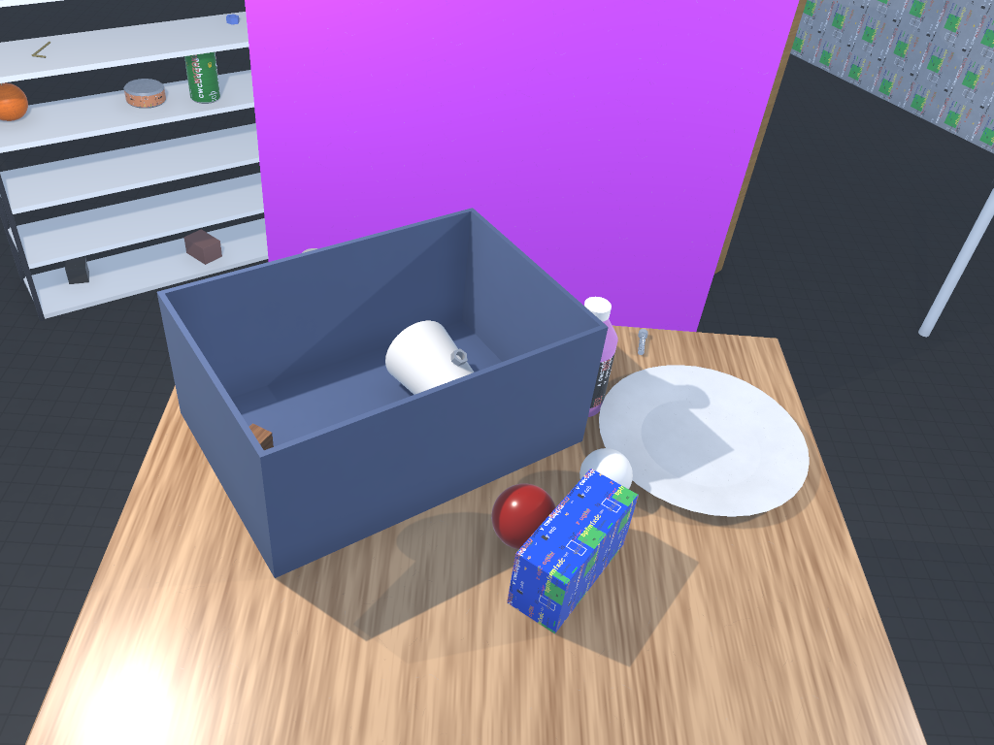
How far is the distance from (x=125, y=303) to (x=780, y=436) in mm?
1658

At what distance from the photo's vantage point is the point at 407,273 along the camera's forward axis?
1066 millimetres

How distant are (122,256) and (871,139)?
8.482ft

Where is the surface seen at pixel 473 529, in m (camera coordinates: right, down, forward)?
(-0.025, 0.163, 0.918)

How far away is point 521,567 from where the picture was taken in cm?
80.9

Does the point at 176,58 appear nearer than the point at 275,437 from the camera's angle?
No

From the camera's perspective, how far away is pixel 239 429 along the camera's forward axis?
77.2 cm

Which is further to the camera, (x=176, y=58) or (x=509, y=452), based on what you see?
(x=176, y=58)

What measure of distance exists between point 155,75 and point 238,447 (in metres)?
2.707

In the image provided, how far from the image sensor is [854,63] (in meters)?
3.587

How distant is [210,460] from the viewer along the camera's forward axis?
0.941 meters

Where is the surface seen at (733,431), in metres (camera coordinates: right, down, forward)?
(0.283, 0.070, 1.061)

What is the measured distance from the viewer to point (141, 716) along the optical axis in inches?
29.05

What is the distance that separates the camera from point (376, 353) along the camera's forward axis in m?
1.108

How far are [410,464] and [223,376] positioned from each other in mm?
275

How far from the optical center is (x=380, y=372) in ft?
3.552
